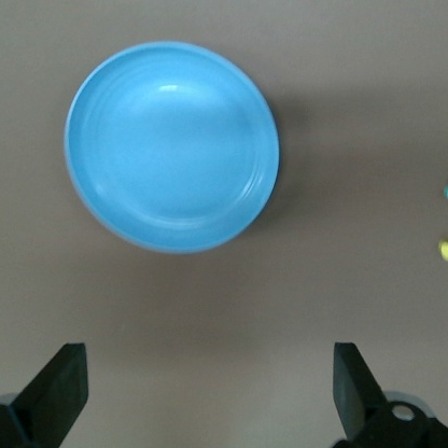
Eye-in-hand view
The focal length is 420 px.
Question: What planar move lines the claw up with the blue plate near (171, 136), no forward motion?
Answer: 0.053m left and 0.097m up

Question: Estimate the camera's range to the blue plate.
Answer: around 0.397m

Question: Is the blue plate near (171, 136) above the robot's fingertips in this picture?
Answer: yes

